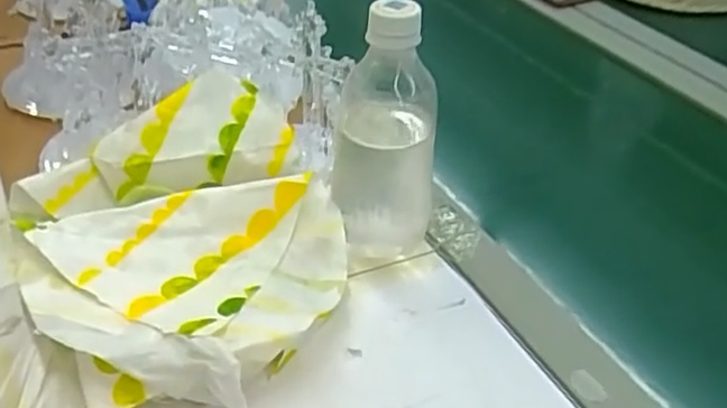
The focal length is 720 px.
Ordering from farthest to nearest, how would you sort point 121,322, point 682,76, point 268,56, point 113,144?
point 682,76
point 268,56
point 113,144
point 121,322

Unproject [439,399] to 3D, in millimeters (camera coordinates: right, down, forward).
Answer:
(43, 112, 414)

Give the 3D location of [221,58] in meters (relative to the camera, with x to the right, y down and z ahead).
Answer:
(-0.107, -0.110, 0.547)

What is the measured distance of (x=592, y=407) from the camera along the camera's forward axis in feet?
1.369

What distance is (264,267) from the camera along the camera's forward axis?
1.515 feet

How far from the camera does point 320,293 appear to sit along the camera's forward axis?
444mm

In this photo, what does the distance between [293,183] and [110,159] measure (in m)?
0.134

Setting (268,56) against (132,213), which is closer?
(132,213)

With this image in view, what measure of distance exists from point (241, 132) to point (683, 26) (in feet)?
2.090

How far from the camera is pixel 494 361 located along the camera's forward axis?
0.438 m

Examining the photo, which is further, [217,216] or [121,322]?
[217,216]

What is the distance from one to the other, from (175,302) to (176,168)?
0.420 ft

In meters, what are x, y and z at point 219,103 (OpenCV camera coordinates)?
(-0.106, -0.073, 0.530)

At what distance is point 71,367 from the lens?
415 millimetres

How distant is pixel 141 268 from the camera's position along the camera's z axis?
1.470ft

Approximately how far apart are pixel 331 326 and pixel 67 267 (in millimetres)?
166

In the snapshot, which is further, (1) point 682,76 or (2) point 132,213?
(1) point 682,76

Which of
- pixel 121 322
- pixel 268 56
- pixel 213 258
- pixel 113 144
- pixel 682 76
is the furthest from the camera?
pixel 682 76

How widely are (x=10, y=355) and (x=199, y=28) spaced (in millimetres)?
255

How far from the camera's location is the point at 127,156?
51.3 centimetres

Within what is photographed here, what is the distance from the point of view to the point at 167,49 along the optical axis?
0.556 metres

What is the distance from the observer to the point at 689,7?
897 millimetres

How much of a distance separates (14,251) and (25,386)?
0.409 ft
